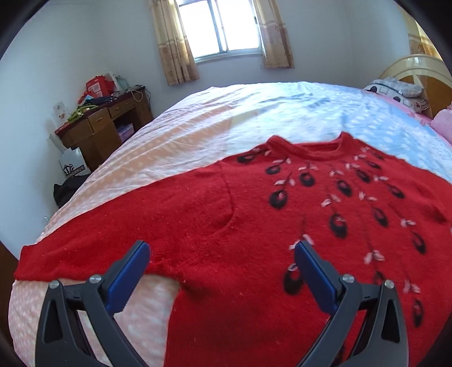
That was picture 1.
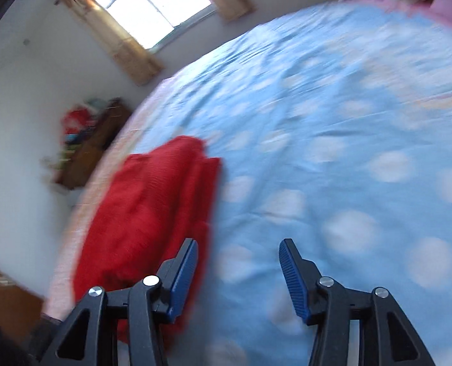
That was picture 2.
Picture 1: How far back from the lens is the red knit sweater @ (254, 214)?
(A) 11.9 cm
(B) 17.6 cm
B
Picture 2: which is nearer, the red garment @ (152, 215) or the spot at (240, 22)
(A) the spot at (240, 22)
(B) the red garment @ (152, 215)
B
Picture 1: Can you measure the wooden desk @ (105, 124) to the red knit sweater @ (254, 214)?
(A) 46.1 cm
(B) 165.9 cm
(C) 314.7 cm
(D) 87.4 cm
B
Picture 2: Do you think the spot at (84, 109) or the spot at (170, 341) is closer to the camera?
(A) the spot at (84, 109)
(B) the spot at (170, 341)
B
